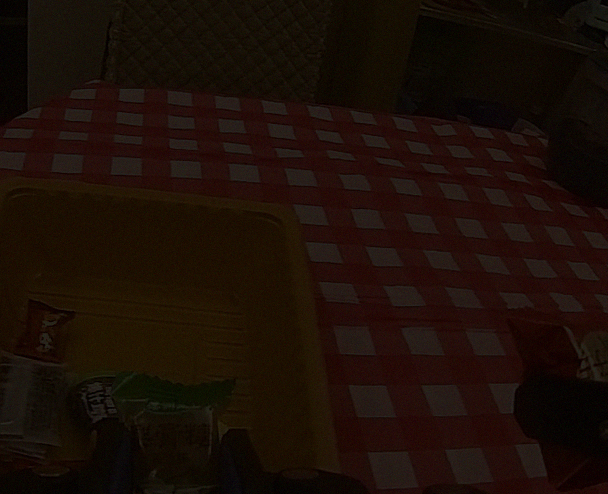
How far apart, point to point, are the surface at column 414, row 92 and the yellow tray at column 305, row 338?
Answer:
132.4 cm
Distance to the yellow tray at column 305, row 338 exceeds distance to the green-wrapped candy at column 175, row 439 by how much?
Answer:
25.3 cm
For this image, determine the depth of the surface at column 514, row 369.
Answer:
51.5 cm
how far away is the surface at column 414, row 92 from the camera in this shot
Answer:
162.5 cm
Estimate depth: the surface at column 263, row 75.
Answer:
138.5 cm
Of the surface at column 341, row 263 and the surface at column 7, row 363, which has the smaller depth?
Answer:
The surface at column 7, row 363
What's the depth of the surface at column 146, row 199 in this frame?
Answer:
47.5 cm
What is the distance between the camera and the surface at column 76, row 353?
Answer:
43.1 cm
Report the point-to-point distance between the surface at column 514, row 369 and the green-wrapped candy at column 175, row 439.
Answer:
41.9 cm
